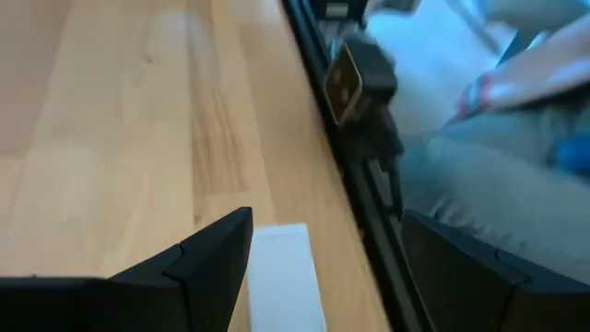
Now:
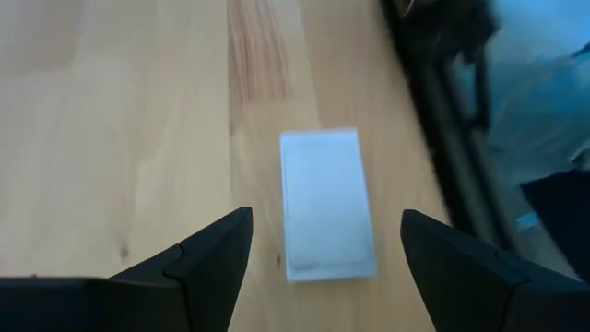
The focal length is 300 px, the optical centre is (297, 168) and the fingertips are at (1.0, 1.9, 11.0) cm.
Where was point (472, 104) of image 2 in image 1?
[389, 196]
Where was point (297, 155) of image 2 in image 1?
[259, 250]
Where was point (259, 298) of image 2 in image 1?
out of view
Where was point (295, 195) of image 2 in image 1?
[259, 287]
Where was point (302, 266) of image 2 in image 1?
out of view
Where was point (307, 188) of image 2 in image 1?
[269, 281]
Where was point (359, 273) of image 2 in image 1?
out of view
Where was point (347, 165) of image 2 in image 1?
[301, 258]
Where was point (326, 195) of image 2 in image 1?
[285, 286]
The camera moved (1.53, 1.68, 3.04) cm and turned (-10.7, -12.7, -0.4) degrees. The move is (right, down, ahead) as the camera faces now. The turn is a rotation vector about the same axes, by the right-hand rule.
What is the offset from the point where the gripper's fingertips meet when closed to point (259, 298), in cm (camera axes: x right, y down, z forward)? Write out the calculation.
Match in image 1: out of view, so can't triangulate
Depth by eye ~ 12.3 cm
Right of the camera = (x - centre x) * depth / focal length = (259 - 297) * 12.3 / 300 = -1.6 cm
Down from the camera = (y - centre y) * depth / focal length = (298 - 168) * 12.3 / 300 = 5.3 cm
Offset = (right, down, depth) - fingertips = (-1.6, 5.3, 12.3) - (1.0, 1.9, 11.0) = (-2.6, 3.4, 1.3) cm
Between the fingers? no
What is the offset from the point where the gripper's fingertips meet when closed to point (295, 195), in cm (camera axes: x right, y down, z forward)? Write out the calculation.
Match in image 1: (259, 287)
Lens distortion: small
Without the rotation = (259, 287) rotated by (10.7, 12.7, 0.4) degrees = (326, 225)
Disparity in x = 326 - 295 = 31 px
Pixels from centre = 326 - 297 = 29 px
Depth = (focal length * move right - pixels from centre * move ahead) / disparity = (300 * 1.53 - 29 * 3.04) / 31 = (459 - 88.16) / 31 = 370.84 / 31 = 12.0 cm
Right of the camera = (x - centre x) * depth / focal length = (295 - 297) * 12.0 / 300 = -0.1 cm
Down from the camera = (y - centre y) * depth / focal length = (195 - 168) * 12.0 / 300 = 1.1 cm
Offset = (right, down, depth) - fingertips = (-0.1, 1.1, 12.0) - (1.0, 1.9, 11.0) = (-1.1, -0.8, 1.0) cm
Between the fingers? maybe
